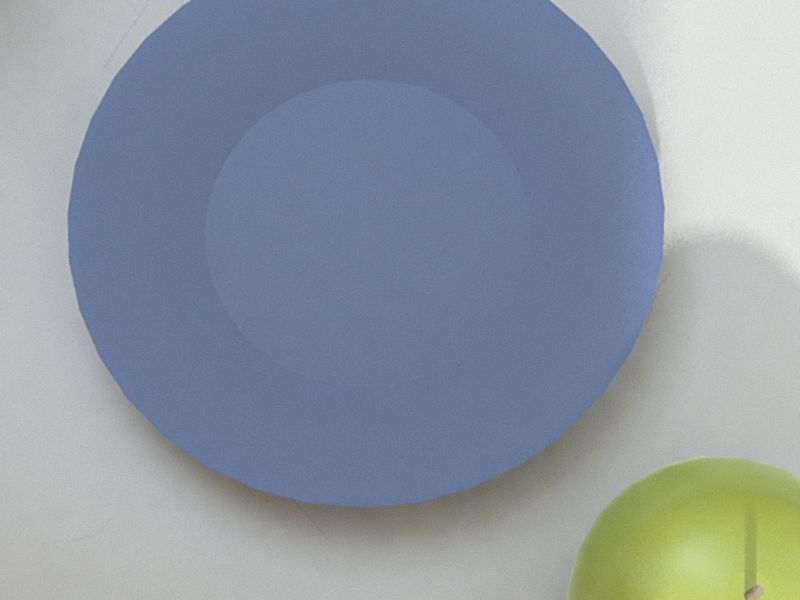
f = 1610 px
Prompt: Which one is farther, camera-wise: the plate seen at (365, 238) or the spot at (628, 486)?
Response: Looks like the plate seen at (365, 238).

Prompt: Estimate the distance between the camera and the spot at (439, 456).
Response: I'd say 0.420 m.

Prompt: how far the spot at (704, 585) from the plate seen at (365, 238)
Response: Just about 0.145 m.

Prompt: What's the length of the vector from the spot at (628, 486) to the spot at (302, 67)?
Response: Straight line: 0.157 m.

